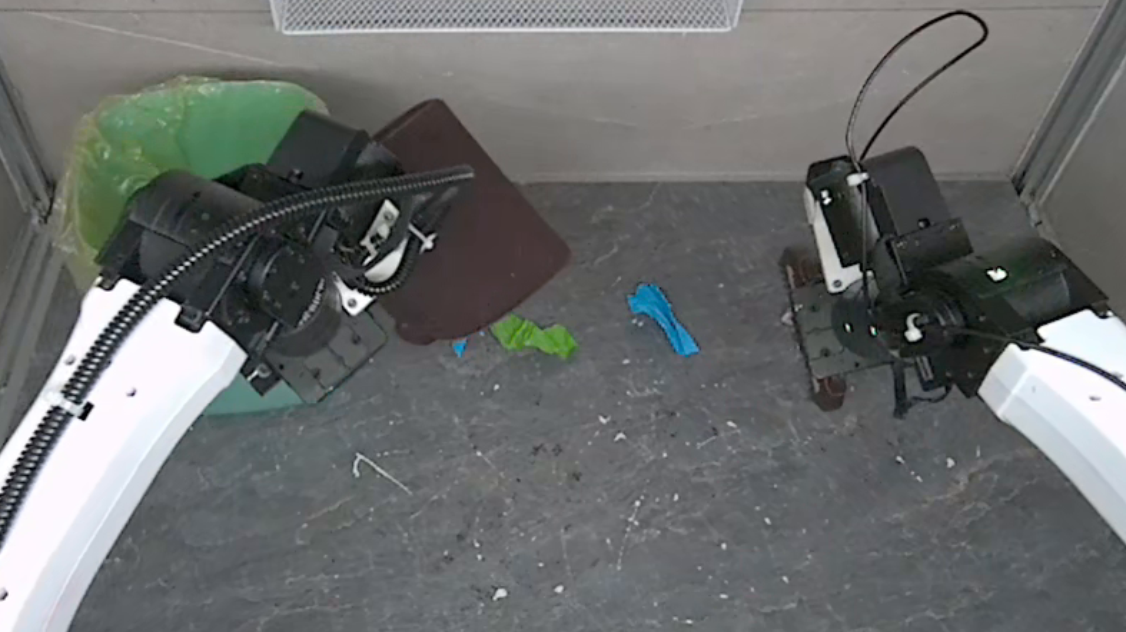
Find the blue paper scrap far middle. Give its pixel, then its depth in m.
(650, 299), 1.107 m
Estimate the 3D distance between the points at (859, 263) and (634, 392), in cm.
44.9
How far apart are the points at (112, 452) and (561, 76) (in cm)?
81.3
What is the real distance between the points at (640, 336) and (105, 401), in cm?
73.3
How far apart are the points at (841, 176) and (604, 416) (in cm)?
46.3
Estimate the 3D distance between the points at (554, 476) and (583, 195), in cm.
37.8
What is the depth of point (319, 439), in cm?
101.8
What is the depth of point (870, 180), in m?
0.610
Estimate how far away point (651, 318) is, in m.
1.091
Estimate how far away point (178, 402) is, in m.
0.462
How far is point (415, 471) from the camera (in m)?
0.997
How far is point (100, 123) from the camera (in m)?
0.932
